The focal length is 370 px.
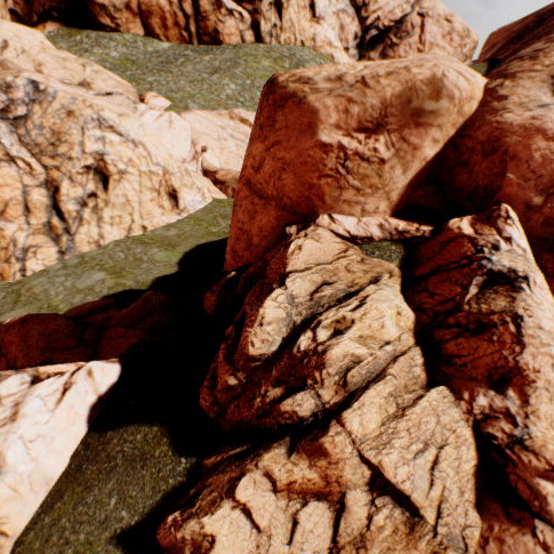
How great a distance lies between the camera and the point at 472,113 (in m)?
6.57

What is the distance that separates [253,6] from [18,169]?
47.6 meters

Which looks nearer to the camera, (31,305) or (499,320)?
(499,320)

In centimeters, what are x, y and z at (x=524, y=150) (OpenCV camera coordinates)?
(387, -199, 573)

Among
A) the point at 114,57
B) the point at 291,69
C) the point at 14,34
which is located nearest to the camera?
the point at 14,34

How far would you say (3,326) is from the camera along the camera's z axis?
12.6 m

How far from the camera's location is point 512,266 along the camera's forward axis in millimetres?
5163

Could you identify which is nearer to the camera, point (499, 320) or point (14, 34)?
point (499, 320)

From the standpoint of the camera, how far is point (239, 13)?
48.9m

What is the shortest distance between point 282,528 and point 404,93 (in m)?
6.55

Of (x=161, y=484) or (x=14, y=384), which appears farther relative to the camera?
(x=14, y=384)

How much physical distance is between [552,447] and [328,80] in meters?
6.37

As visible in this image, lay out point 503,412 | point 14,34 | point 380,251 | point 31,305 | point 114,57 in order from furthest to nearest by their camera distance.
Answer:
1. point 114,57
2. point 14,34
3. point 31,305
4. point 380,251
5. point 503,412

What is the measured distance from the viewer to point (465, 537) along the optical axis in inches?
183

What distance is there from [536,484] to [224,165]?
86.7ft

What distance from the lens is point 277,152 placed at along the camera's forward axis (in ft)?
22.0

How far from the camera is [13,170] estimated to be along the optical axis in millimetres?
15645

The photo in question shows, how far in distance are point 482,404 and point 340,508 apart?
2.37m

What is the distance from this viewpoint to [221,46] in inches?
1956

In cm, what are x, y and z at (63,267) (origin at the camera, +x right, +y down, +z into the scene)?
(-985, -45, 1666)

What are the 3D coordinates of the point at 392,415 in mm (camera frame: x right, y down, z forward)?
(1500, 1792, 4840)

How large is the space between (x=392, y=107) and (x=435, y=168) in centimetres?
145

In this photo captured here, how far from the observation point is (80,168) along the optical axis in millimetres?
16993
